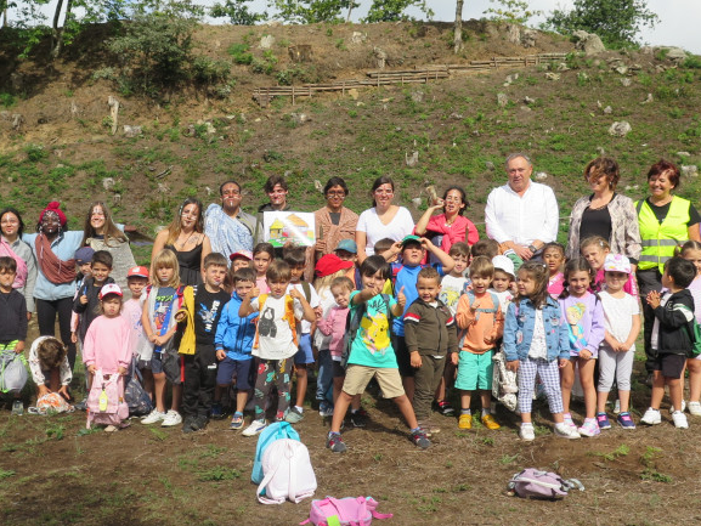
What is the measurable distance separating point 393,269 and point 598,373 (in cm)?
199

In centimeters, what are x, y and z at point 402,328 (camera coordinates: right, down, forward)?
(44, 56, 606)

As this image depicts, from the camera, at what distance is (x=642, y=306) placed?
6915mm

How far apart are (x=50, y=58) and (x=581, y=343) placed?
81.0ft

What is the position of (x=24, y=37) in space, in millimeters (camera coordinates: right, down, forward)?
(-12189, -8458, 24020)

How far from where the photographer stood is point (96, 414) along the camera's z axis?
20.0 ft

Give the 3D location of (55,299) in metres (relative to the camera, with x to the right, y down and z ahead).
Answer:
(-3.00, 0.38, 6.71)

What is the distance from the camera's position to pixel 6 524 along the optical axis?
4.22m

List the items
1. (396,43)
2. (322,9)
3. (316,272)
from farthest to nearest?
1. (322,9)
2. (396,43)
3. (316,272)

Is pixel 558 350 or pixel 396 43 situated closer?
pixel 558 350

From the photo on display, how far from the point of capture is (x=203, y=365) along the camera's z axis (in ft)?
20.0

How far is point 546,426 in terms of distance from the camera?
622 cm

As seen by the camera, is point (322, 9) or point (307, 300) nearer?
point (307, 300)

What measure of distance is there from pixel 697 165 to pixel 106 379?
58.6ft

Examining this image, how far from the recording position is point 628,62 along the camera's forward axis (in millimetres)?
23884

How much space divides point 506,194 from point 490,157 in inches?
550

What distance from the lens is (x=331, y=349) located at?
6182mm

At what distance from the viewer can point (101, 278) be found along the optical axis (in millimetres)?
6340

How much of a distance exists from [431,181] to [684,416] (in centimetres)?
1359

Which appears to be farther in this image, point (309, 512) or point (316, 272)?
point (316, 272)

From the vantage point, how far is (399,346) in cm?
623

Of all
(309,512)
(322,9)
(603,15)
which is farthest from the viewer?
(603,15)

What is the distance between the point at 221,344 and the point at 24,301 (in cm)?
218
